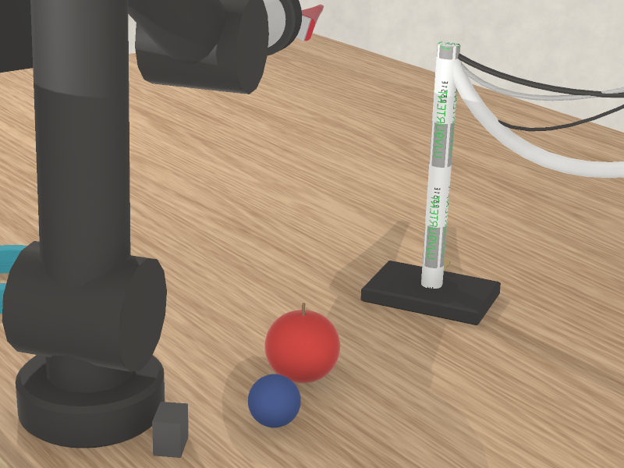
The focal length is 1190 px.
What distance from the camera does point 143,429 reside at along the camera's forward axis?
87.5 centimetres

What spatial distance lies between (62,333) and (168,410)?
3.73 inches

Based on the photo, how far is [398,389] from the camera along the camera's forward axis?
3.121 feet

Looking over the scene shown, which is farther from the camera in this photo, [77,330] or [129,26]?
[129,26]

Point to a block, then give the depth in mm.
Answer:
(170, 429), 845 mm

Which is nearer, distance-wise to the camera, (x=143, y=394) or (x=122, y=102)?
(x=122, y=102)

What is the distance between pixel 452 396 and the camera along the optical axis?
94.3 cm

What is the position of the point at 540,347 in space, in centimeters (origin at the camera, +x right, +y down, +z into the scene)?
(19.7, 9.8, 102.4)

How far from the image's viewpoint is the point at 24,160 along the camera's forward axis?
1.44m

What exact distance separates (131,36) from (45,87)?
3.09m

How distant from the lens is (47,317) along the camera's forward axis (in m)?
0.84

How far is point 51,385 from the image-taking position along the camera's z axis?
874 mm

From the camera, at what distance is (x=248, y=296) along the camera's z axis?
1102mm

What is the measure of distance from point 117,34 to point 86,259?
15.8 cm

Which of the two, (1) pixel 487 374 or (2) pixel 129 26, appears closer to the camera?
(1) pixel 487 374

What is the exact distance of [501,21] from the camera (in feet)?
11.48

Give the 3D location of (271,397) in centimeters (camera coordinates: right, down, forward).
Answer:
(-3.0, 12.0, 87.2)

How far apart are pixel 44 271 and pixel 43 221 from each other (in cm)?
3.7
